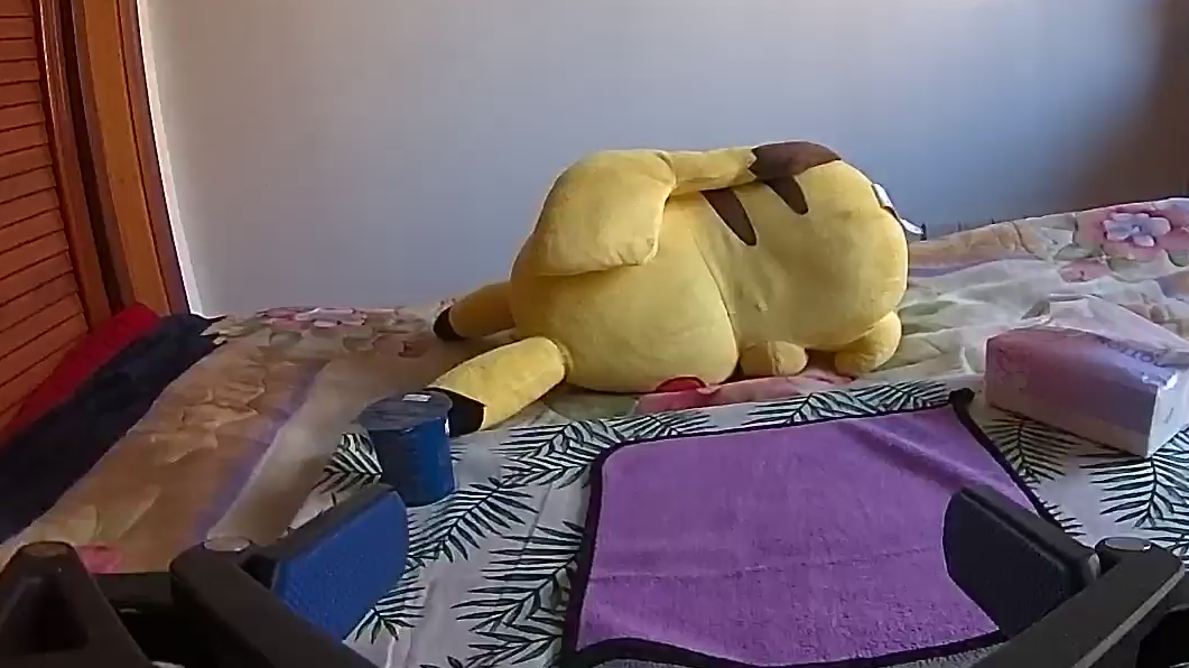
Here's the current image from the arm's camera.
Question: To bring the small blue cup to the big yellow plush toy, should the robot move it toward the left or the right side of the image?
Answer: right

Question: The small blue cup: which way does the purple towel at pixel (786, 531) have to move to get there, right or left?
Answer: left

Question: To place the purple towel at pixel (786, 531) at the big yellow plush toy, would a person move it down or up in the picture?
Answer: up

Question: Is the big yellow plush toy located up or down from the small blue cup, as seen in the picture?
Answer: up

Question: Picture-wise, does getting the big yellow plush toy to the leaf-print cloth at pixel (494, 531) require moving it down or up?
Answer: down

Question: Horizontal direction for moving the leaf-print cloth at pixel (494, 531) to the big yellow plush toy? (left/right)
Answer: right

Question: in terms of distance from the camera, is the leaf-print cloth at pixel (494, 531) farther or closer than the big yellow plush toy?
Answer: closer

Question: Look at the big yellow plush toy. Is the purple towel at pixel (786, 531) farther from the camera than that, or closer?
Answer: closer

